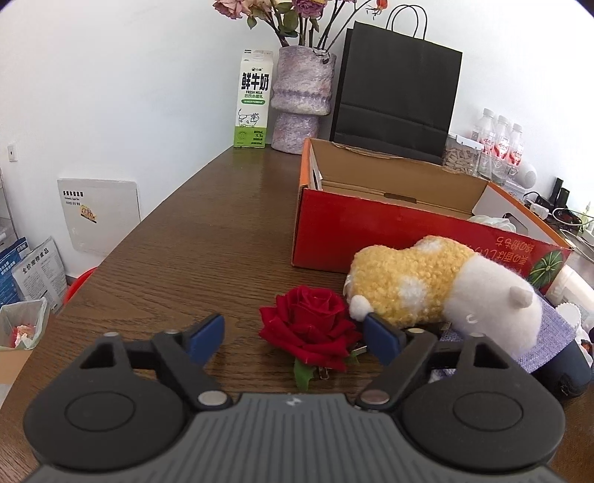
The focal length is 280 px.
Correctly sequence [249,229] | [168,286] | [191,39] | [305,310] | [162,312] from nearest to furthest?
[305,310] < [162,312] < [168,286] < [249,229] < [191,39]

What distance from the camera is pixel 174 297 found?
7.62 inches

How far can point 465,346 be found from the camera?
81 mm

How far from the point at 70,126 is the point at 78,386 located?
1.050 m

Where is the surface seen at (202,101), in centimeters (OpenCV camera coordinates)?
(-24.2, -38.7, 63.0)

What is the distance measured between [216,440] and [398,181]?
0.435 m

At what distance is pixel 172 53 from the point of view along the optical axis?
21.88 inches

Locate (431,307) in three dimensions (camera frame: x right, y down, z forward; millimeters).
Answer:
(85, 37, 155)

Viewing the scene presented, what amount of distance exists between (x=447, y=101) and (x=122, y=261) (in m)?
0.651

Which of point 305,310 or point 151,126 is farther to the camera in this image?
point 151,126

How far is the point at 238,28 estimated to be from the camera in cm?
52.3

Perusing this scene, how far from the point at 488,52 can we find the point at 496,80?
0.084 m

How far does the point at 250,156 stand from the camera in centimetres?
53.7

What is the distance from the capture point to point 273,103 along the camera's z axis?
1.784 feet

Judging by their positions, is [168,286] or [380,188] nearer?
[168,286]

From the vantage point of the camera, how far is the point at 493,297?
0.125m

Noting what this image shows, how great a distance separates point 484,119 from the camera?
1.813ft

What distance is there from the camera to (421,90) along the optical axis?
48.3cm

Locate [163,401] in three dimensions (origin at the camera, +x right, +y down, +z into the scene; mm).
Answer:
(-31, 36, 54)

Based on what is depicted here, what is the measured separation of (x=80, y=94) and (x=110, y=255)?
828 millimetres

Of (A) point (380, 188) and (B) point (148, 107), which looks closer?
(A) point (380, 188)

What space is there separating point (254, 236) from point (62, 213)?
3.569 feet

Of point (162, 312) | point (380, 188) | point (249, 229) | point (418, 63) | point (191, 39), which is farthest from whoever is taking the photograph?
point (191, 39)
